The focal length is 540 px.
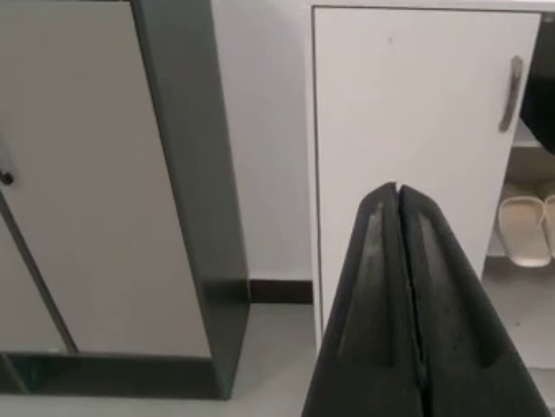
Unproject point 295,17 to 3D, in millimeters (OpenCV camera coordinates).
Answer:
(27, -283, 828)

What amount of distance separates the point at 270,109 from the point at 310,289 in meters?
0.408

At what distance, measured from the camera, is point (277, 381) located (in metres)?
1.046

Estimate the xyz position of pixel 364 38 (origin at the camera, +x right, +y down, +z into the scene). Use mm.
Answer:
(89, -175, 567)

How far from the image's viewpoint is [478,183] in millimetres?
659

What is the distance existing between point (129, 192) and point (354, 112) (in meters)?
0.309

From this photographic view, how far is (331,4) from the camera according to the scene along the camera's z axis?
55.1 cm

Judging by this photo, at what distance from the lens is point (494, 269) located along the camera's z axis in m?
1.009

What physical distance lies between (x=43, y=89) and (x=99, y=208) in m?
0.167

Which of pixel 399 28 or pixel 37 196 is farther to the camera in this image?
pixel 37 196

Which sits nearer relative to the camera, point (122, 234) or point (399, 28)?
point (399, 28)

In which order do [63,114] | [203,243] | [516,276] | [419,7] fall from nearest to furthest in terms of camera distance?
[419,7] → [63,114] → [203,243] → [516,276]

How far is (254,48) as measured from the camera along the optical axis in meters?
0.872

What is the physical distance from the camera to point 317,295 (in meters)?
0.807

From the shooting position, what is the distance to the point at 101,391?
1.044 metres

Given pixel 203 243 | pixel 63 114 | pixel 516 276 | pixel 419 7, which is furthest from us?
pixel 516 276

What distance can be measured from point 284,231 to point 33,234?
1.471 feet

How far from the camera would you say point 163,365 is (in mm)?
979

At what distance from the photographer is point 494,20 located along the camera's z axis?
0.536 meters

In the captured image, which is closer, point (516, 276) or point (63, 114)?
point (63, 114)

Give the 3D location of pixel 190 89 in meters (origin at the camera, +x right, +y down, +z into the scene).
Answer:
(-0.114, -0.156, 0.752)

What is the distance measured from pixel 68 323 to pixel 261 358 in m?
0.358

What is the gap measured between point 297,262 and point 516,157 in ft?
1.583
